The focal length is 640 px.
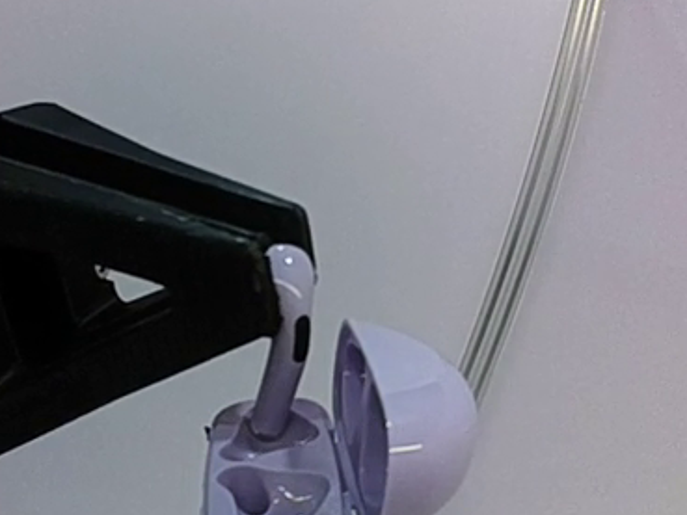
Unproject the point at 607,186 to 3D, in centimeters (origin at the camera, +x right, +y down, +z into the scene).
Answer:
(30.1, -7.9, 67.9)

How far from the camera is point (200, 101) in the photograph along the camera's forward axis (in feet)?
1.77

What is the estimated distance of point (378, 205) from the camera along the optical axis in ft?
2.16

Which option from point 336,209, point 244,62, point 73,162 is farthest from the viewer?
point 336,209

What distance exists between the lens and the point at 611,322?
0.64 meters

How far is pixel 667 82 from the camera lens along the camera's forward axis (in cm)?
62.6

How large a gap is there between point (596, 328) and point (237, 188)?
0.62 m

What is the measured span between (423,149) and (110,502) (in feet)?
1.63

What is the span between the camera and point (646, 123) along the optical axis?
64.5 centimetres

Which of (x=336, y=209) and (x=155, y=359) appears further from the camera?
(x=336, y=209)

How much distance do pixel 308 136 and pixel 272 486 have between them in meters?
0.54

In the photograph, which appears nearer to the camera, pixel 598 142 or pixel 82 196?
pixel 82 196

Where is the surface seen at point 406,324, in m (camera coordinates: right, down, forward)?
(0.072, 0.076, 0.717)

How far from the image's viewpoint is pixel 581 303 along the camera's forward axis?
0.68m

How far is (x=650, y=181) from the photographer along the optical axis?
63.2cm

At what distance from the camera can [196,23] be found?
518 mm

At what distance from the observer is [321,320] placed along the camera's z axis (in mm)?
661

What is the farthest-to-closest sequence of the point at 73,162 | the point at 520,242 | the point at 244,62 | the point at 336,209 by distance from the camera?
the point at 520,242
the point at 336,209
the point at 244,62
the point at 73,162

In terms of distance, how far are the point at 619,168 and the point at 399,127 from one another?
25.7cm

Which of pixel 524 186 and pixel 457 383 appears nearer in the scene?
pixel 457 383

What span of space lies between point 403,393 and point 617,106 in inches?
27.90

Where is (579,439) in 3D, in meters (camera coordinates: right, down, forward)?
(0.259, 0.195, 0.639)

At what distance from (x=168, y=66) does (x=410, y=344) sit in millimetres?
493
